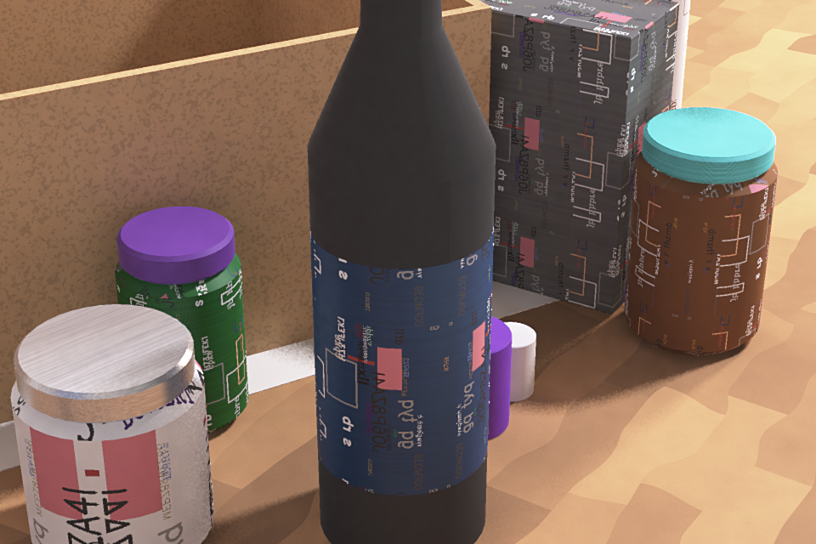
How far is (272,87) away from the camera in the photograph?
2.603 ft

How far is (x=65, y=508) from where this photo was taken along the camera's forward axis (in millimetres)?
674

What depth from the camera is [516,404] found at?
817 mm

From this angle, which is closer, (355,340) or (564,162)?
(355,340)

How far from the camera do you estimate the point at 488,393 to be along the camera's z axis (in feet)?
2.281

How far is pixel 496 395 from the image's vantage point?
30.66 inches

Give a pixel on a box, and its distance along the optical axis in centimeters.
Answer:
[573,138], 85.8 centimeters

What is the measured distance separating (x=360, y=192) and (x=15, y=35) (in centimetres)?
48.6

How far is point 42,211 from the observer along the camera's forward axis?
76.2cm

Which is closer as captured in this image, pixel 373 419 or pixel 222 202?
pixel 373 419

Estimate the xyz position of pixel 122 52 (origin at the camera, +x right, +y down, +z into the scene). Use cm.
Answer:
(-19.0, -14.6, 106.8)

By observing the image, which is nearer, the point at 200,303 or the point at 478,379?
the point at 478,379

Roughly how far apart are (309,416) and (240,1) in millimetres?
390

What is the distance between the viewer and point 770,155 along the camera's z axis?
81.5cm

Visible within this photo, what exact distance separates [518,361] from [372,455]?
0.152m

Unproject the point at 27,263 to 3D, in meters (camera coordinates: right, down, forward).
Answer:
(-0.183, -0.004, 0.770)

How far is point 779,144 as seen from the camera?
1.095 metres

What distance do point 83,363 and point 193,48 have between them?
46.4cm
